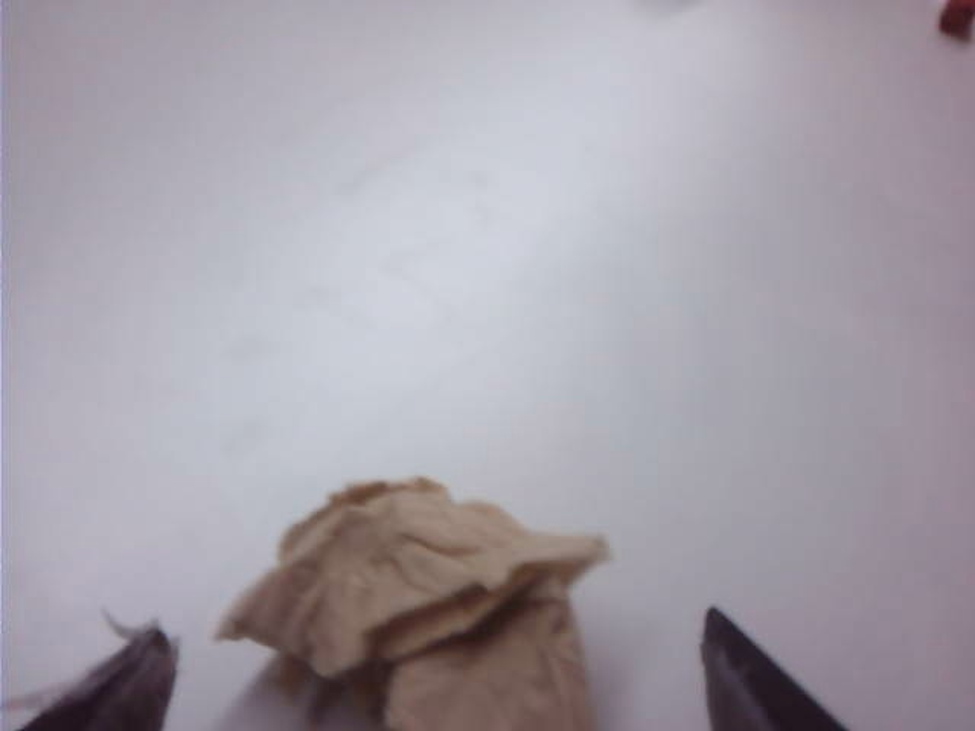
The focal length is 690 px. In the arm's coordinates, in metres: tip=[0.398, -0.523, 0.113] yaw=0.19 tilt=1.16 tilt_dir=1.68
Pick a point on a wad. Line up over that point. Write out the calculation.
Wad: at (427, 587)
Spot straight below the gripper: (414, 689)
Error right in the picture ~ 0.001 m
Error up in the picture ~ 0.015 m
Picture right, in the arm's axes = (cos(yaw), sin(yaw)) = (cos(0.19), sin(0.19)) = (0.982, 0.189)
Picture up, in the arm's axes = (-sin(yaw), cos(yaw)) = (-0.189, 0.982)
Move = error right * picture right + error up * picture up = 0.001 * (0.982, 0.189) + 0.015 * (-0.189, 0.982) = (-0.002, 0.015) m
New position = tip + move = (0.398, -0.523) + (-0.002, 0.015) = (0.396, -0.508) m
Distance to move = sqrt((-0.002)**2 + 0.015**2) = 0.015 m
Already lined up (within 0.02 m)? 0.015 < 0.02, so yes
